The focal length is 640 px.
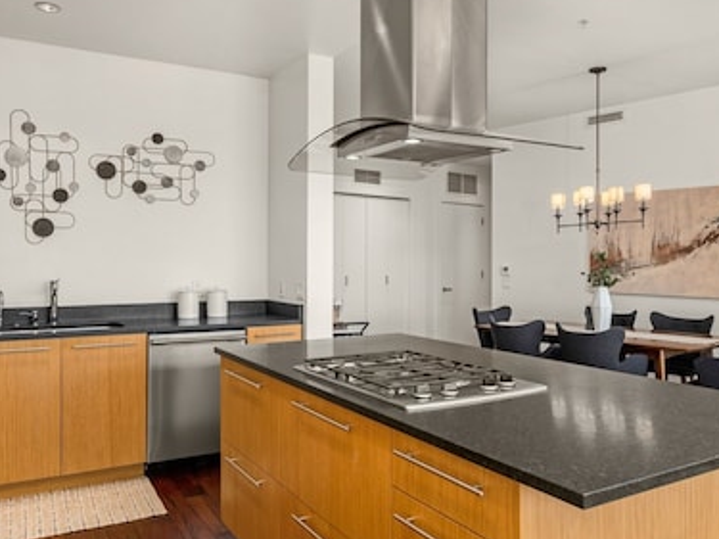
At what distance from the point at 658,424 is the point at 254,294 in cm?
355

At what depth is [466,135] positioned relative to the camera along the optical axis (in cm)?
210

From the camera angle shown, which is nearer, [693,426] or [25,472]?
[693,426]

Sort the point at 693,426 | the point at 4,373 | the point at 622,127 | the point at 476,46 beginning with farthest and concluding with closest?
the point at 622,127 > the point at 4,373 > the point at 476,46 > the point at 693,426

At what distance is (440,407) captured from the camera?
5.73ft

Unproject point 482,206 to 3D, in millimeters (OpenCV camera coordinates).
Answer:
(1633, -840, 8481)

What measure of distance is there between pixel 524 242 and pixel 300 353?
5.02 meters

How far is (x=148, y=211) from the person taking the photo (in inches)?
175

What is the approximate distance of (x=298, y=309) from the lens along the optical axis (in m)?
4.36

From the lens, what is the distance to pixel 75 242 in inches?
167

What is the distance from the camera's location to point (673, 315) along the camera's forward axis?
231 inches

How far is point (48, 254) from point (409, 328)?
462cm

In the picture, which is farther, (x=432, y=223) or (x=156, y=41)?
(x=432, y=223)

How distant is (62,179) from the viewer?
420 cm

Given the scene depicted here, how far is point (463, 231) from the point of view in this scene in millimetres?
8308

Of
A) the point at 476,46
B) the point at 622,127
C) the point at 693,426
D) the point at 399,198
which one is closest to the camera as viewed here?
the point at 693,426

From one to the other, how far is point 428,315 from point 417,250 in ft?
2.78

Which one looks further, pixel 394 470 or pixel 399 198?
pixel 399 198

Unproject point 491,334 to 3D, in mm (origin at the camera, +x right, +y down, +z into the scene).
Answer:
(1085, 532, 5247)

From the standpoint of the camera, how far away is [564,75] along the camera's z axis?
17.1 ft

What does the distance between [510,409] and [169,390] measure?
269 centimetres

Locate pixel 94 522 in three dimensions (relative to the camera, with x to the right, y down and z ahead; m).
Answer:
(-1.31, 1.25, 3.25)

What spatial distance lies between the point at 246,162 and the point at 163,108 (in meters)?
0.67
